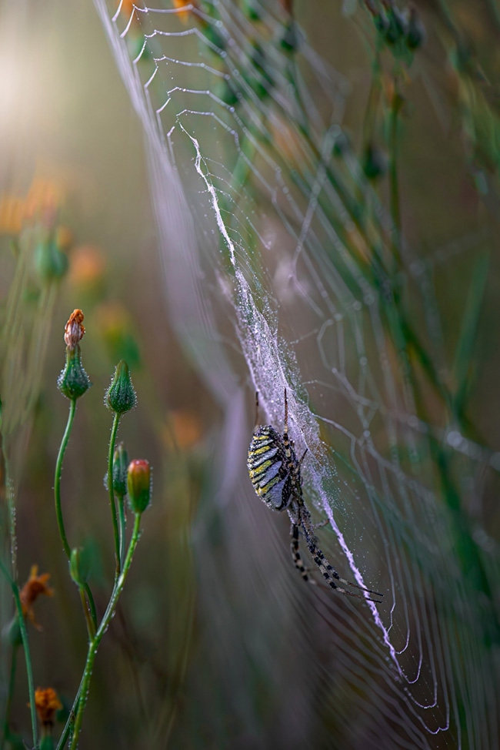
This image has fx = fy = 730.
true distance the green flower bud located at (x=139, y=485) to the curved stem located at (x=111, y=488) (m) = 0.005
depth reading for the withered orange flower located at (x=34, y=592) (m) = 0.167
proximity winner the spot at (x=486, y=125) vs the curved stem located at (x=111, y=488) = curved stem located at (x=111, y=488)
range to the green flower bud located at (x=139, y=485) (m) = 0.130
